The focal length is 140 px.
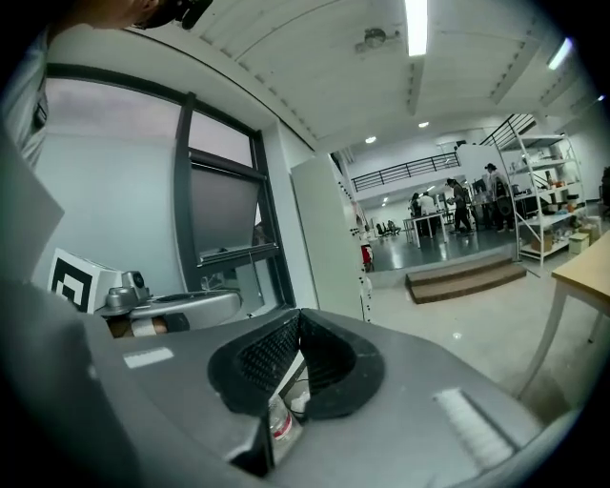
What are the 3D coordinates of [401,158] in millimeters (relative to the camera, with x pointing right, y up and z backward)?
(4717, 3896, -5627)

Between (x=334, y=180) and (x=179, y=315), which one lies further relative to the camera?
(x=334, y=180)

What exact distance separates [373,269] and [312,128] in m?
2.563

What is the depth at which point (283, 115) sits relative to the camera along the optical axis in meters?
1.455

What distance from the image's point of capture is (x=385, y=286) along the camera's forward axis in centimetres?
208.1

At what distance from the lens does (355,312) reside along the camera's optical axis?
1155mm

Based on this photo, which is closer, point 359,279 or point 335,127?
point 359,279

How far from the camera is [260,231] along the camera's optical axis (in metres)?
1.409

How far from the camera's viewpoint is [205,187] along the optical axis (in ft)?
2.995

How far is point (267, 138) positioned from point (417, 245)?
11.825 ft

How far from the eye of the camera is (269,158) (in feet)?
4.721

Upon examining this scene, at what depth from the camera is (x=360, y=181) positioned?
6.712m

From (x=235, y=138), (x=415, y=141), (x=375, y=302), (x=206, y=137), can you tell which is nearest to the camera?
(x=206, y=137)

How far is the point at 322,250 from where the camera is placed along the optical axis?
1.241 m

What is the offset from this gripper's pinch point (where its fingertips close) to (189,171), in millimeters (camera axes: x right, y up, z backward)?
(-749, 497, -628)

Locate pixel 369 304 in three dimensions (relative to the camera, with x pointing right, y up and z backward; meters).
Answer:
(0.753, -0.766, -1.496)

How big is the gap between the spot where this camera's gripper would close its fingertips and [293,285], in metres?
1.394

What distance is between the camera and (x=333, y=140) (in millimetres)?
2200

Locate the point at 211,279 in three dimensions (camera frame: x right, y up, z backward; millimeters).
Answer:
(-672, -295, -901)

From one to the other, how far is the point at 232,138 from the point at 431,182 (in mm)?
8022

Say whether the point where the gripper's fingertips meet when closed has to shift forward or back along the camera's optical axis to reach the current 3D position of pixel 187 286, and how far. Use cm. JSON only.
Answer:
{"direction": "forward", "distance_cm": 55.1}

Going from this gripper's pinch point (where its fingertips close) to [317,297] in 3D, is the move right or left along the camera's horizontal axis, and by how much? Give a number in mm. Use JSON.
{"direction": "right", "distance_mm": 134}

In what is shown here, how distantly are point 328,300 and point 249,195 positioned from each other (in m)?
1.260

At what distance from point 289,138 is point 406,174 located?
6.764m

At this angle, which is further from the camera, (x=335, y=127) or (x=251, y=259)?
(x=335, y=127)

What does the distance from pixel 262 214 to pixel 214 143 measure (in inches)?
33.46

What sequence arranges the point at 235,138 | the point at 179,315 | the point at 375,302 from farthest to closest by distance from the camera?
the point at 375,302 → the point at 235,138 → the point at 179,315
